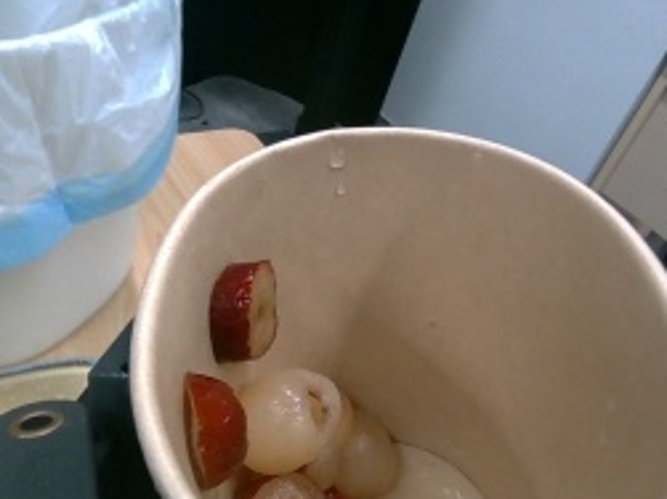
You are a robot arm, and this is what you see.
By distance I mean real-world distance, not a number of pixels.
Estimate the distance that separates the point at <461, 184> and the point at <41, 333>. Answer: About 0.379 m apart.
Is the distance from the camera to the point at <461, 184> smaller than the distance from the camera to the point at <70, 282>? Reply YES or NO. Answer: YES
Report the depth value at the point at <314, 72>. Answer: Close to 1.681 m.
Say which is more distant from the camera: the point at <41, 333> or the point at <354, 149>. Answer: The point at <41, 333> sits farther back.
